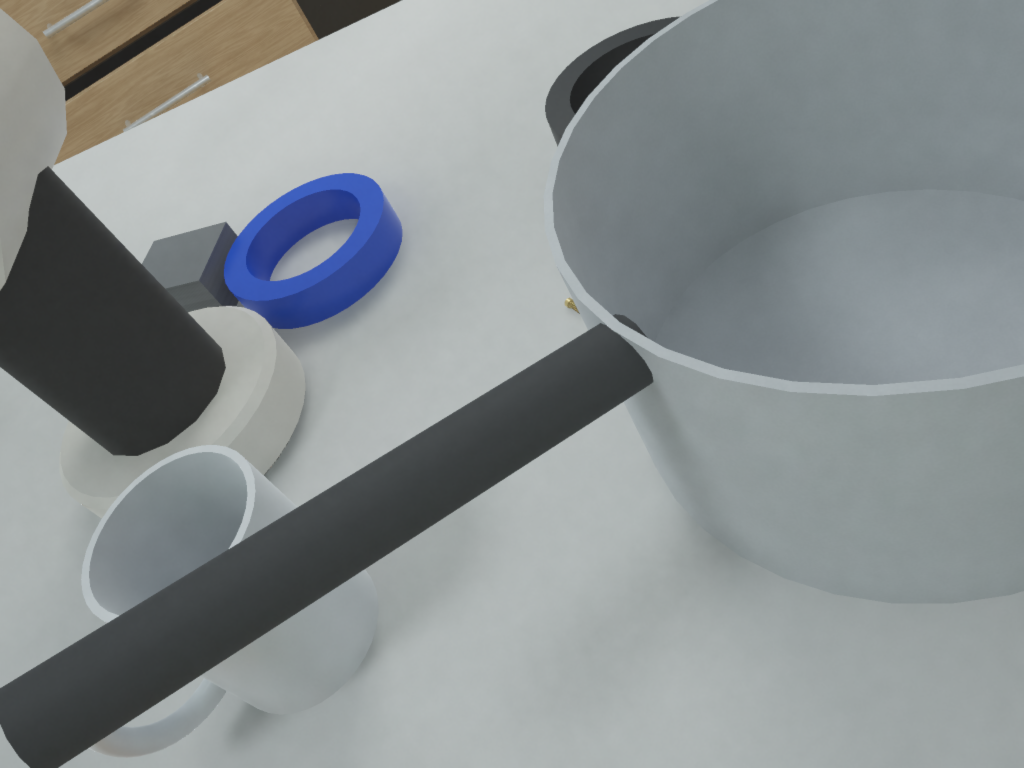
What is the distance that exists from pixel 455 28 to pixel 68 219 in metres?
0.39

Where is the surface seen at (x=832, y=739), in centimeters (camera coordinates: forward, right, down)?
(24.8, 9.5, 10.6)

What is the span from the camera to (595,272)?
0.30 m

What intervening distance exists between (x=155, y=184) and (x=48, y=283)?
365 millimetres

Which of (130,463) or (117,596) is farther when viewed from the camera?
(130,463)

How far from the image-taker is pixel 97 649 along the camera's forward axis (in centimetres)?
18.2

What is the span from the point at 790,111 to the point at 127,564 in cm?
31.1

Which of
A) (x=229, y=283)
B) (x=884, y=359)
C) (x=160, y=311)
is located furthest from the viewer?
(x=229, y=283)

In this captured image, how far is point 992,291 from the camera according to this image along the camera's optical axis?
1.041 ft

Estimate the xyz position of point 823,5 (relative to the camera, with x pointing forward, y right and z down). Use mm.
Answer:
(310, 116, -141)

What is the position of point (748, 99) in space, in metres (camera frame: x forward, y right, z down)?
(0.335, 0.095, -0.114)

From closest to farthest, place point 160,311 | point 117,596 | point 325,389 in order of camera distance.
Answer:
point 117,596
point 160,311
point 325,389

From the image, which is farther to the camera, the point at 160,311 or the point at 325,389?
the point at 325,389

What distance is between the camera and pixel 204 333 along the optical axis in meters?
0.41

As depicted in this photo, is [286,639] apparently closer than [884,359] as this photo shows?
Yes

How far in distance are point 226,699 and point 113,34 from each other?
3.974 feet

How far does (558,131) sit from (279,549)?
28.3cm

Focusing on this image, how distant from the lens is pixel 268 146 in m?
0.63

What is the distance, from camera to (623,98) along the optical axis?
0.31 m

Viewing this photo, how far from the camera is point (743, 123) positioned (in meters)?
0.34

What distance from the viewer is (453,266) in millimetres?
455

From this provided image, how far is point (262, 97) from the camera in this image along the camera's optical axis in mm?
689

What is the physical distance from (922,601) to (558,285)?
220 millimetres
